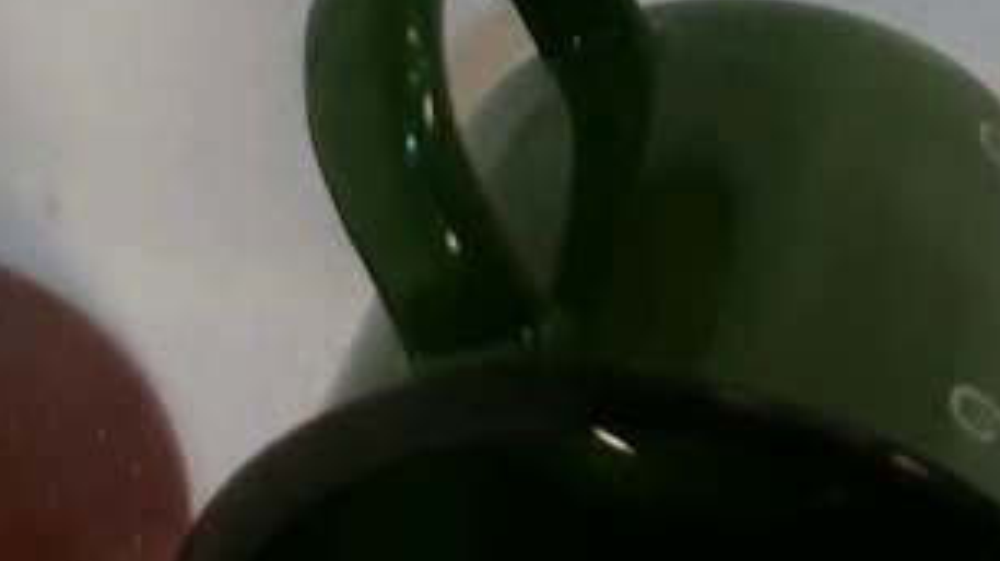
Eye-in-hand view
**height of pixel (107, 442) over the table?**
around 2.0 centimeters

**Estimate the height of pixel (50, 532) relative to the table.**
around 4.6 centimeters

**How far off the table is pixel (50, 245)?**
around 0.0 centimeters

